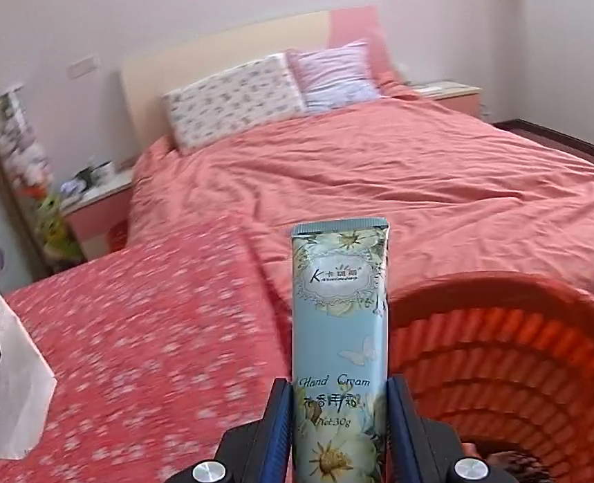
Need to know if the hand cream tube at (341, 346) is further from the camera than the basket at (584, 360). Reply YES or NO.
NO
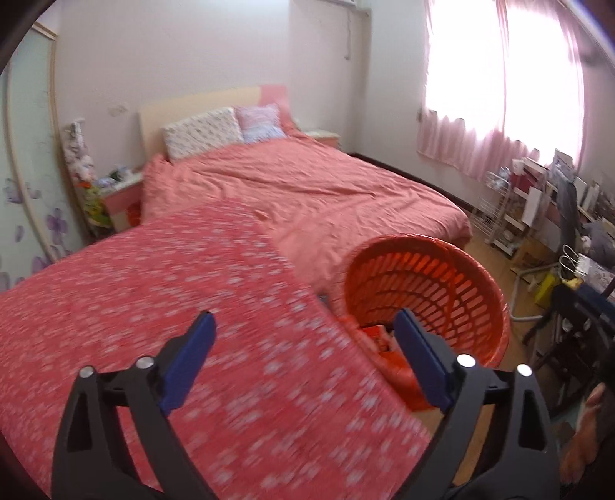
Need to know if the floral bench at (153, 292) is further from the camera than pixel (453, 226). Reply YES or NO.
NO
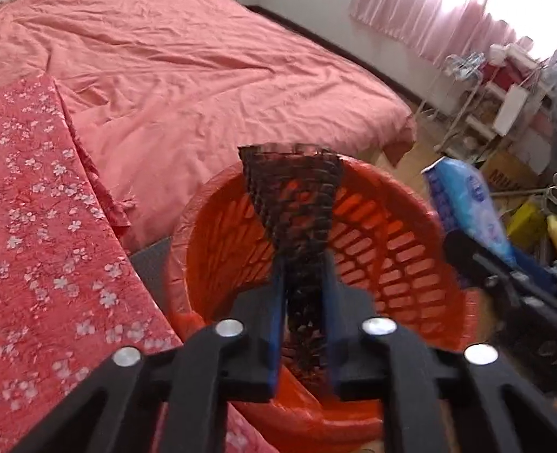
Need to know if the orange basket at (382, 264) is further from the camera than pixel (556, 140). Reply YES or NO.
NO
